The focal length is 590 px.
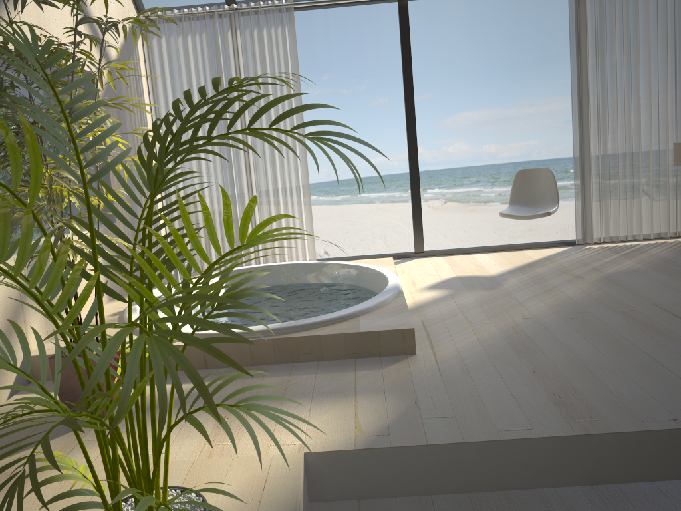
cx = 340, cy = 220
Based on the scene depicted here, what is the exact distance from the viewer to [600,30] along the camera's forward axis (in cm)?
449

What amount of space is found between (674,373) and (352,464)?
1.31 metres

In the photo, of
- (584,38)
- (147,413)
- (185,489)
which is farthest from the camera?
(584,38)

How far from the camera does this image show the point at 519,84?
1428 cm

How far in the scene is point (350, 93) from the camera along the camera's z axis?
14739 millimetres

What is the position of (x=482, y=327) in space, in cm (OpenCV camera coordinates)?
(72, 54, 298)

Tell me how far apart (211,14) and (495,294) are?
299 centimetres

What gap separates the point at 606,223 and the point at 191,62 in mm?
3506

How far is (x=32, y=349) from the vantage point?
111 inches

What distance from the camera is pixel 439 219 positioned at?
15086mm

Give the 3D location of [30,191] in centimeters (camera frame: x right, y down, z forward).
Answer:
(-55, -5, 105)

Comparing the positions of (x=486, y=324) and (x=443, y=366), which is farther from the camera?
(x=486, y=324)

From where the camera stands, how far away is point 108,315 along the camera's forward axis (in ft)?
11.0

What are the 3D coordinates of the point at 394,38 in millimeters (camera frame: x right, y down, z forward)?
(1325, -4499, 14569)

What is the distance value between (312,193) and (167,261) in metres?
13.7

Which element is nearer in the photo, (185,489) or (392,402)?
(185,489)

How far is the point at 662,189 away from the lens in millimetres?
4640

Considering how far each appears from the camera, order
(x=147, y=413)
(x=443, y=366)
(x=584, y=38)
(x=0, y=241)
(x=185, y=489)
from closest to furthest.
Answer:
(x=0, y=241), (x=185, y=489), (x=147, y=413), (x=443, y=366), (x=584, y=38)

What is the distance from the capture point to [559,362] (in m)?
2.47

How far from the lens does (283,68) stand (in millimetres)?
4587

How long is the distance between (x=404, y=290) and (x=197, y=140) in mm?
2863

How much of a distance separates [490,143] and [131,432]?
564 inches

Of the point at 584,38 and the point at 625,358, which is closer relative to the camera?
the point at 625,358
